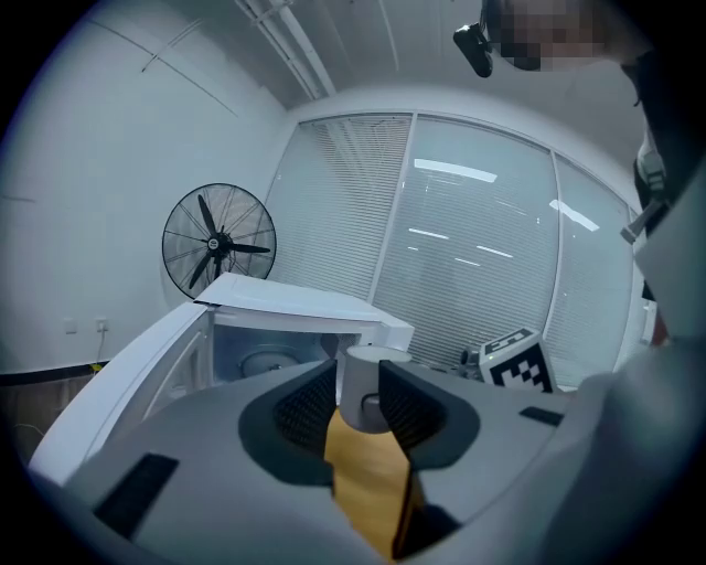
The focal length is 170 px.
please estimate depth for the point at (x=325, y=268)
106.6 centimetres.
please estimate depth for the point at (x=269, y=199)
125.7 centimetres.
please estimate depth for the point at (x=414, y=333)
88.5 centimetres.
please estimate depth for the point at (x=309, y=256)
110.8 centimetres.
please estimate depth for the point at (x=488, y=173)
76.9 centimetres.
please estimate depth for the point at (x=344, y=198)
104.5 centimetres.
